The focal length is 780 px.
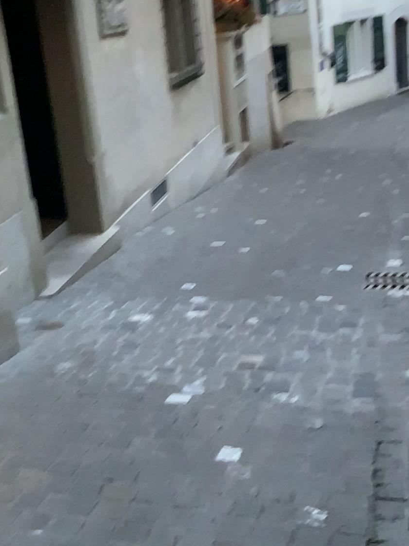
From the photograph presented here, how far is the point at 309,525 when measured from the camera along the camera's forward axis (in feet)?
7.84

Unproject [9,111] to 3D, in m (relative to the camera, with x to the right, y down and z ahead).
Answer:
(-1.24, -1.02, 4.81)

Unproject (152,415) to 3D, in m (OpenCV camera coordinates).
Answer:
(-0.21, 0.56, 3.15)

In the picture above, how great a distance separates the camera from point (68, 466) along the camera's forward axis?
275 centimetres

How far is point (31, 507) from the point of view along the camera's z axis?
98.5 inches

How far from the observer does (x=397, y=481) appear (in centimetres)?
262

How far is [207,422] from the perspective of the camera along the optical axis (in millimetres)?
3078

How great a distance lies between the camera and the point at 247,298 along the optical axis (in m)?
4.83

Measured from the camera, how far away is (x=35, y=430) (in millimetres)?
3032

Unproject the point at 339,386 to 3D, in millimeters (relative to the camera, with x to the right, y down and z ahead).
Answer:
(568, 476, 3390)

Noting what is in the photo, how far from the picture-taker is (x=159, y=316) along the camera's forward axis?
4516 millimetres

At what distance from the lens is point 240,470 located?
271 cm
